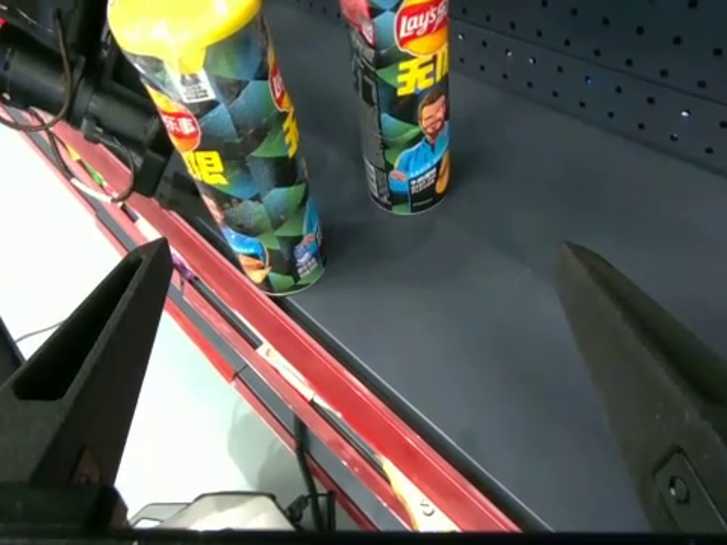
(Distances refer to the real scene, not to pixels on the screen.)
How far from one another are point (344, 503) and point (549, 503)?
89.8 centimetres

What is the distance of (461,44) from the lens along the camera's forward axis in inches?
18.64

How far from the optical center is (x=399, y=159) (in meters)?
0.345

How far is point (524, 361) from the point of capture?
321mm

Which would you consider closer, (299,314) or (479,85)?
(299,314)

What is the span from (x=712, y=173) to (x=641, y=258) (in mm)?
103

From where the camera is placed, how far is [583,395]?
12.01 inches

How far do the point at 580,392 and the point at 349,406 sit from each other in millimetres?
143

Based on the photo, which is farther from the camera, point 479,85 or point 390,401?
point 479,85

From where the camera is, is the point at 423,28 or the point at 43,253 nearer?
the point at 423,28

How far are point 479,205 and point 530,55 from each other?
0.145 m

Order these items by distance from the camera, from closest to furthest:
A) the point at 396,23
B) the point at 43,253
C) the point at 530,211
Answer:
the point at 396,23, the point at 530,211, the point at 43,253

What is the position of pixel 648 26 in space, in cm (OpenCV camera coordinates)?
(19.6, -17.1, 36.3)

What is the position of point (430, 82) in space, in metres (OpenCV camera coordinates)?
(0.039, -0.112, 0.299)

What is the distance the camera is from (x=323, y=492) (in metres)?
1.120

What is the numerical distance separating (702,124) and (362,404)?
319 mm

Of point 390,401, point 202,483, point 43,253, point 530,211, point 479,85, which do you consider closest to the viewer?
point 390,401

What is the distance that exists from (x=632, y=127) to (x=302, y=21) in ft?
1.285

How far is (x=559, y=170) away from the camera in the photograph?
0.411m

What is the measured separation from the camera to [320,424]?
759 mm

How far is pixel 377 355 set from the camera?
13.10 inches

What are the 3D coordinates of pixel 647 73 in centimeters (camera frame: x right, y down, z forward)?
(20.7, -14.6, 38.4)

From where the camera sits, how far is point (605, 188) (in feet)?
1.299
